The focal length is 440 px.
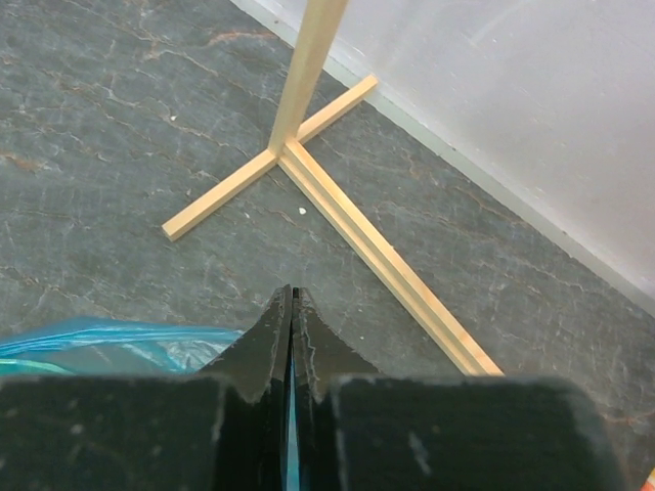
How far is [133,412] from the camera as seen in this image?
3.0 cm

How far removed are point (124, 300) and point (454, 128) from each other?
0.381 metres

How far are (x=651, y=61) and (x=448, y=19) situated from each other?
157 millimetres

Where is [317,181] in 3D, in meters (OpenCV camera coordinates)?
(-0.010, -0.059, 0.408)

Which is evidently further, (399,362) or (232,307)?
(399,362)

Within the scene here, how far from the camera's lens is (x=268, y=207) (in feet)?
1.418

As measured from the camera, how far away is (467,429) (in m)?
0.031

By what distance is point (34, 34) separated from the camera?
412 millimetres

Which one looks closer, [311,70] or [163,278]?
[311,70]

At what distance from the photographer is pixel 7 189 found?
372 millimetres

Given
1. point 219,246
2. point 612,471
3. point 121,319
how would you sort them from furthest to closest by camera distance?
point 219,246 > point 121,319 > point 612,471

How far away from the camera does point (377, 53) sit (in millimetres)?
470

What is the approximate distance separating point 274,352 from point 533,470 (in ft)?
0.207

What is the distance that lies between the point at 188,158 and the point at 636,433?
0.538 m

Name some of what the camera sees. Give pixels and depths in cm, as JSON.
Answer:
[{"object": "wooden stand", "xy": [314, 175], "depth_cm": 40.6}]

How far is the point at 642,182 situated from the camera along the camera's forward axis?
0.429 metres

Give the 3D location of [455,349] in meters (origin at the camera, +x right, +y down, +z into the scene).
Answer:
(0.120, 0.098, 0.427)

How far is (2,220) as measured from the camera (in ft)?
1.199
